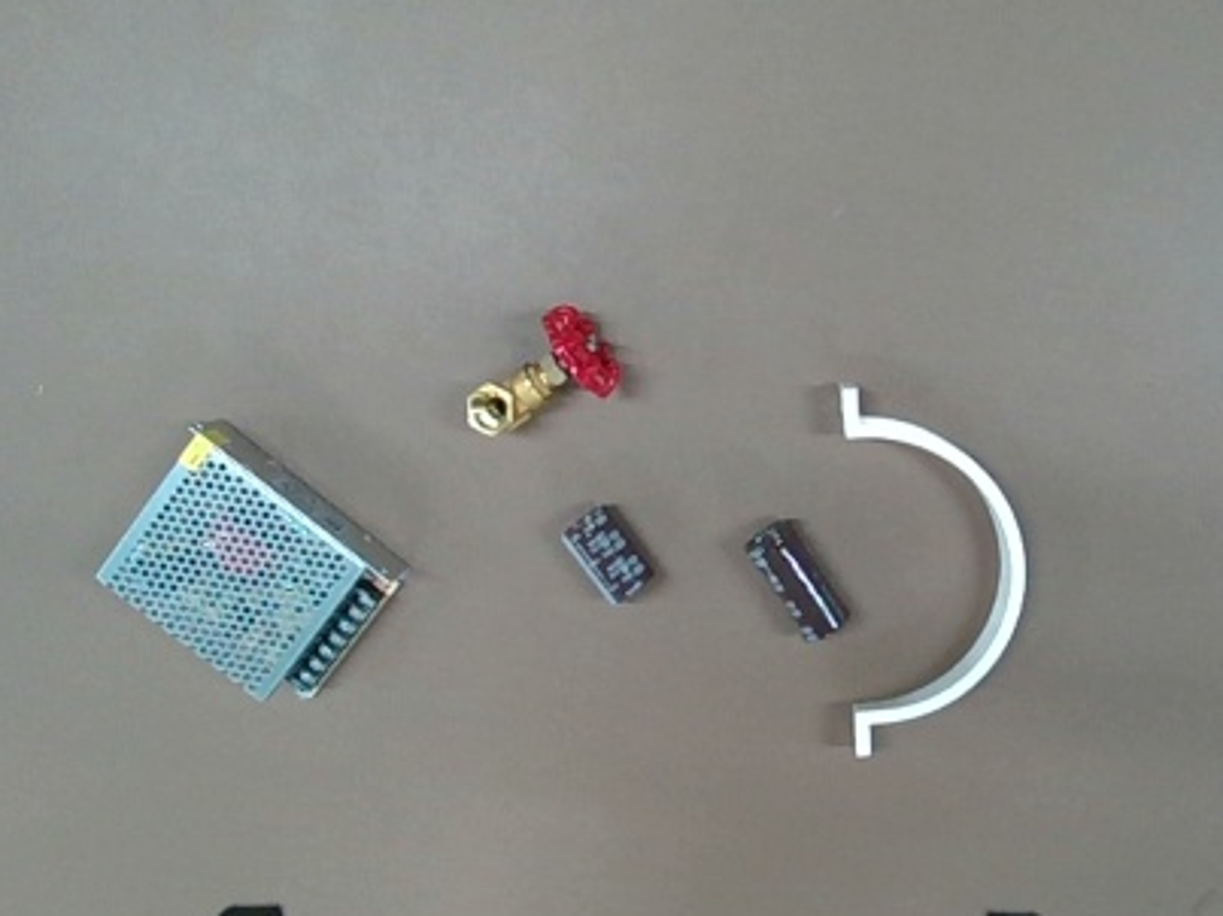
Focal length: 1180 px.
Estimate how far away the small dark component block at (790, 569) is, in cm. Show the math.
True size ≈ 6.2 cm
Edges: (767, 530), (827, 632)
Apparent size = √((827 - 767)² + (632 - 530)²) = 118 px
Depth = focal length × true size / apparent size = 1180 × 6.2 / 118 = 62.0 cm
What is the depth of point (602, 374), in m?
0.585
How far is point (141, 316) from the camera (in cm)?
62.2
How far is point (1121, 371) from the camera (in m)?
0.613
